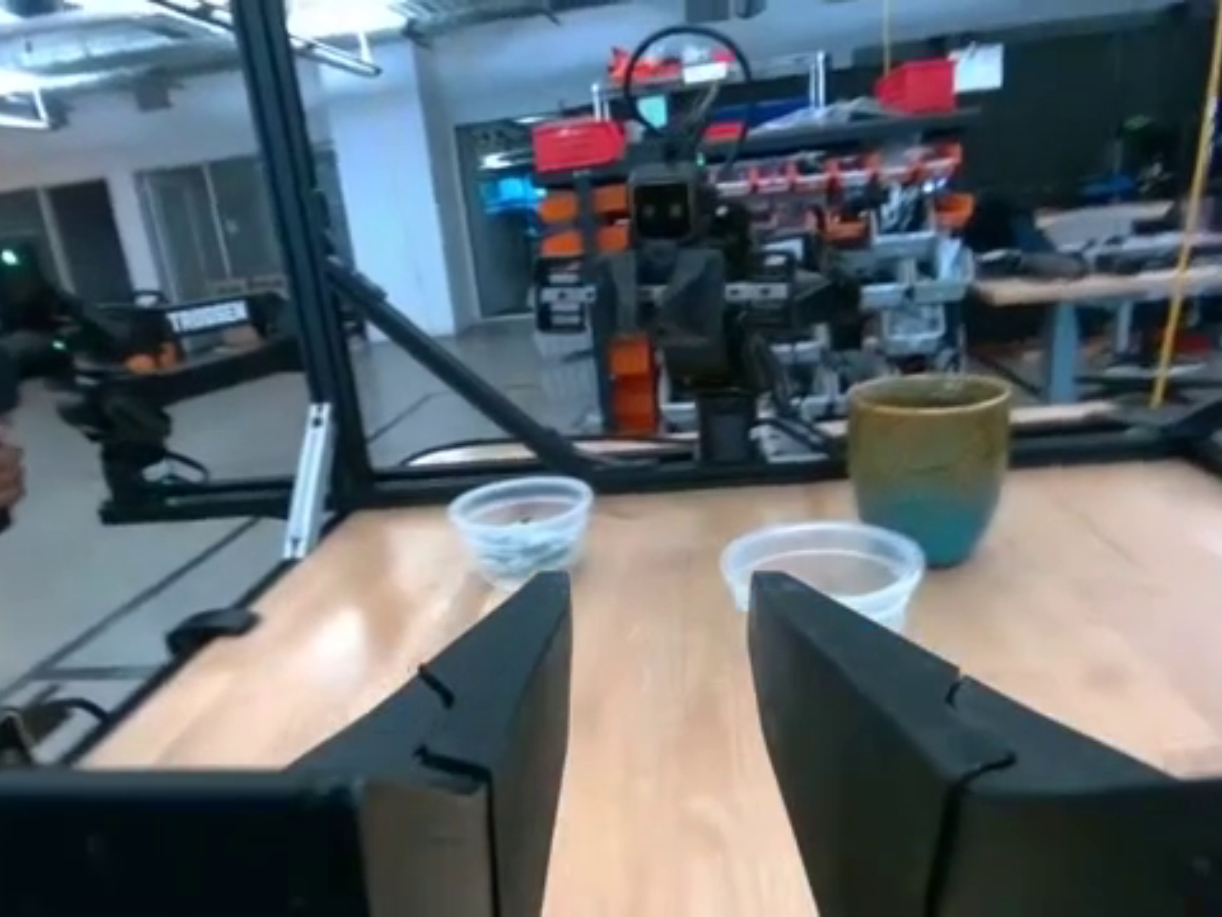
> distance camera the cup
0.487 m
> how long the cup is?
0.129 m
